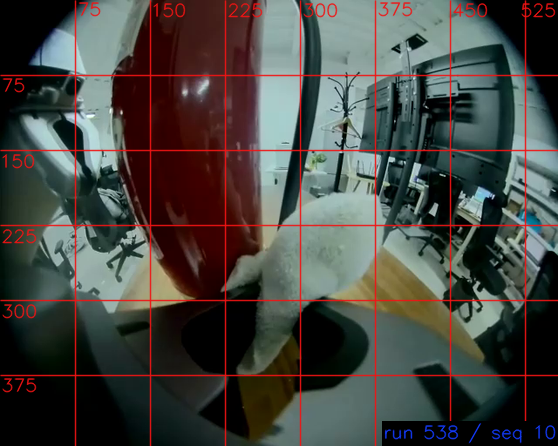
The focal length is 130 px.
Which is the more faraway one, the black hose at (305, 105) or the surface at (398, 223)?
The surface at (398, 223).
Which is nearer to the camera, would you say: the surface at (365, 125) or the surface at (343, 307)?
The surface at (343, 307).
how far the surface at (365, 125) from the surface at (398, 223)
94.1 centimeters.
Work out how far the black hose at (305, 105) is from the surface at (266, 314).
14.5 centimeters.
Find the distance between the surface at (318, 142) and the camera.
161.1 centimeters.
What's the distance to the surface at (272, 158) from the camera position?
215.6 centimeters.
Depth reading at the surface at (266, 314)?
7.1 centimeters.
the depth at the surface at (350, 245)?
6.6 centimeters.
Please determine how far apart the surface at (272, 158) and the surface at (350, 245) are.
236.5 centimeters.
